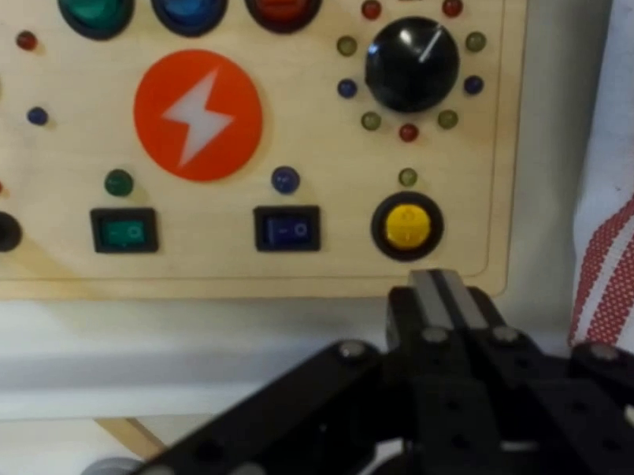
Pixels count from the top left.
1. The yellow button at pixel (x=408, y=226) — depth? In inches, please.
The camera is 7.1 inches from the yellow button at pixel (x=408, y=226).
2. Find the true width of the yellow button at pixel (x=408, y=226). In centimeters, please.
Just about 1.4 centimeters.
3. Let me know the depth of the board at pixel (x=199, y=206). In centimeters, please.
18.6 centimeters, roughly.
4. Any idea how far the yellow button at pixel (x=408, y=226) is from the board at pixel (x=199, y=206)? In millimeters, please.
roughly 67 millimeters
